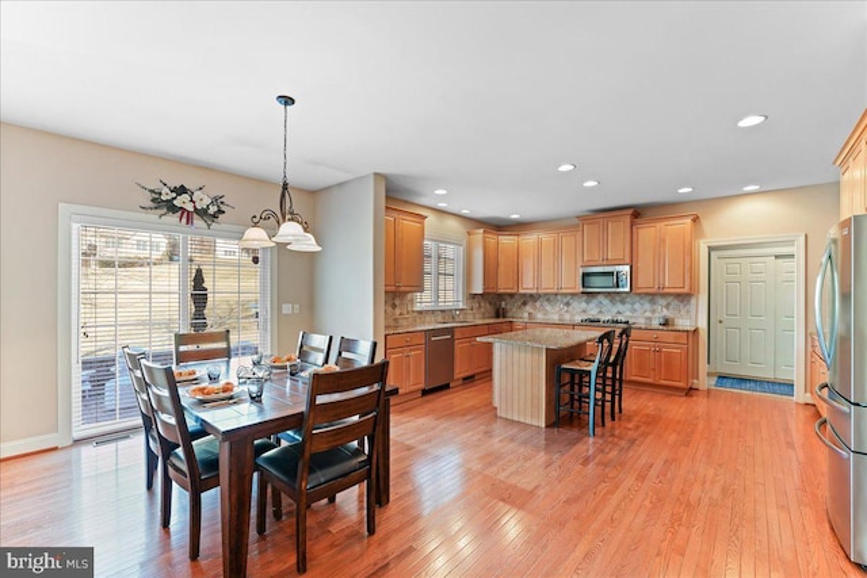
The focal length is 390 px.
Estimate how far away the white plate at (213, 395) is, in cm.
214.3
